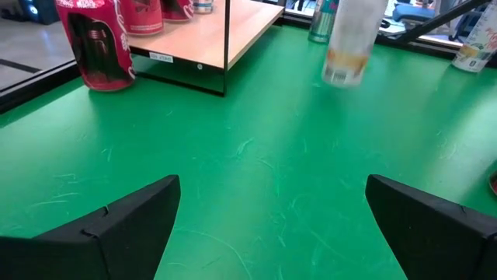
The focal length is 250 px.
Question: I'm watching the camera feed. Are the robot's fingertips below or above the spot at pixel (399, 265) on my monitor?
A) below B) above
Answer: B

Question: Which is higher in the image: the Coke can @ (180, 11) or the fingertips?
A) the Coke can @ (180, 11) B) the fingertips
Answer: A

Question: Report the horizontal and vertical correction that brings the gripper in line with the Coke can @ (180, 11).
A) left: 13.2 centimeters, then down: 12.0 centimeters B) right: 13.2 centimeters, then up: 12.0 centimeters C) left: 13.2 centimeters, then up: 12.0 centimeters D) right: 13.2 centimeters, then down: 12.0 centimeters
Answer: C

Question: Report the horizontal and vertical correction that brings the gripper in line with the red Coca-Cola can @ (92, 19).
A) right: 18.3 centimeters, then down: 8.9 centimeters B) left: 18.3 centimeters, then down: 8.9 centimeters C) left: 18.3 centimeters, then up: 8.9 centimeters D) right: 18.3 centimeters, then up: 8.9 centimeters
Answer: C

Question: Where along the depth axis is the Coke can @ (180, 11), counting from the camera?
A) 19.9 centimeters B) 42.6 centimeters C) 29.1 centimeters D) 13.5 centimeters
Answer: B

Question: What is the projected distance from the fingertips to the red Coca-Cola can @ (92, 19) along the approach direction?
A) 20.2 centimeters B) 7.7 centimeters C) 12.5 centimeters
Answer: A

